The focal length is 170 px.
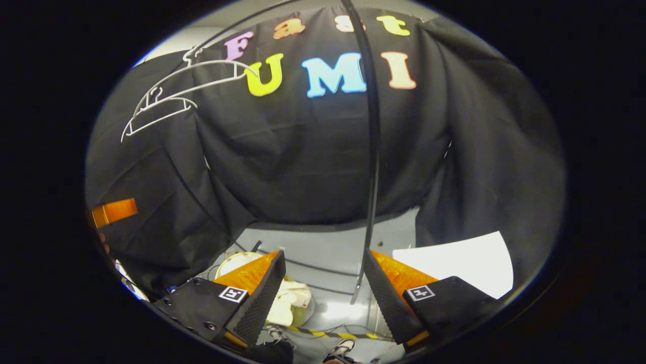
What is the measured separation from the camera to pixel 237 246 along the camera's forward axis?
1.19 metres

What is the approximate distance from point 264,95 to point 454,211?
1.37m

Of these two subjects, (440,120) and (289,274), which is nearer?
(440,120)

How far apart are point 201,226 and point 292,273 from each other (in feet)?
2.72

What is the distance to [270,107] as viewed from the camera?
2.663 feet

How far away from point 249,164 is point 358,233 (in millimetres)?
983

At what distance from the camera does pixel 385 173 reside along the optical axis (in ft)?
3.17

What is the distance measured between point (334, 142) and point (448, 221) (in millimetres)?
898

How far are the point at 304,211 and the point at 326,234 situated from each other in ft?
0.88

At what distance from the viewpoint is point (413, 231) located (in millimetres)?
1079

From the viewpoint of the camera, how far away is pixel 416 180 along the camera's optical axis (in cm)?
98.6

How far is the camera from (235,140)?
2.992 ft

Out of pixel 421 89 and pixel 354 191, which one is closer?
pixel 421 89

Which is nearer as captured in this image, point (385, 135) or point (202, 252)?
point (385, 135)

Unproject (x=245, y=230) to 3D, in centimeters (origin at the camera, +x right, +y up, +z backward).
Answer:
(-73.5, -47.3, -133.3)

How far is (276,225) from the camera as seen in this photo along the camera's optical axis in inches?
53.49

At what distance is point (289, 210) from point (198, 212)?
756 millimetres

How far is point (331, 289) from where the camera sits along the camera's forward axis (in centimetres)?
80.9

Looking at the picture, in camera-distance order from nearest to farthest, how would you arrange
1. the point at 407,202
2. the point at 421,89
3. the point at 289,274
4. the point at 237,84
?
the point at 421,89 → the point at 237,84 → the point at 289,274 → the point at 407,202

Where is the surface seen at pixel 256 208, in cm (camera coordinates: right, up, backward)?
(-54.9, -20.2, -122.4)

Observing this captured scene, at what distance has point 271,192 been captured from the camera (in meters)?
1.12

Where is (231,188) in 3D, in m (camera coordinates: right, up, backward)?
(-0.729, -0.025, -1.122)

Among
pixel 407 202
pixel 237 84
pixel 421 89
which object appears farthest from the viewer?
pixel 407 202
